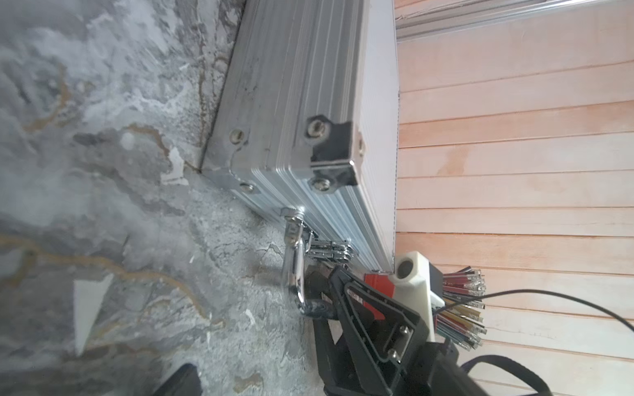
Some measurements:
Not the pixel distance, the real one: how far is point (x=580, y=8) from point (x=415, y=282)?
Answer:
0.685 meters
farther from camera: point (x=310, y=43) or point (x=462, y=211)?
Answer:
point (x=462, y=211)
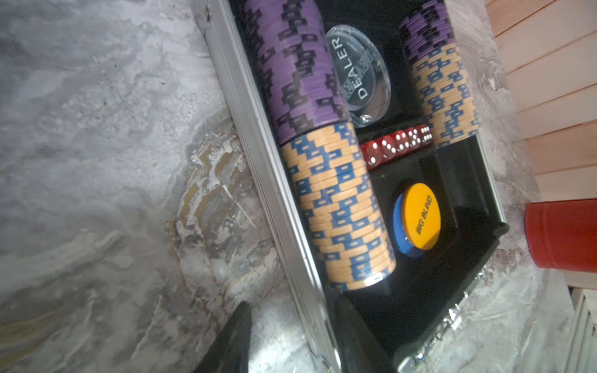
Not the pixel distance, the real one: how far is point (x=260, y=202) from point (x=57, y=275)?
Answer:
0.083 meters
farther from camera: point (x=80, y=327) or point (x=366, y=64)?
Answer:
point (x=366, y=64)
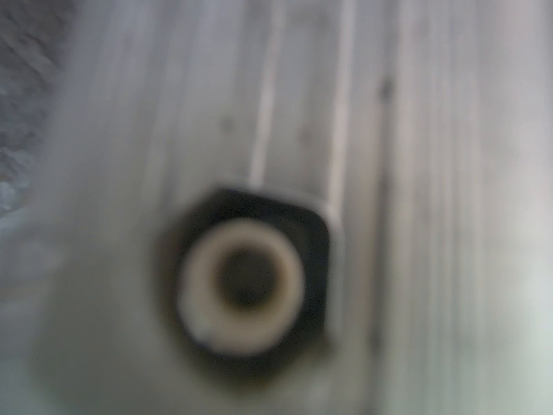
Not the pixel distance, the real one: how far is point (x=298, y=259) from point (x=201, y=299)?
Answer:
0.024 meters
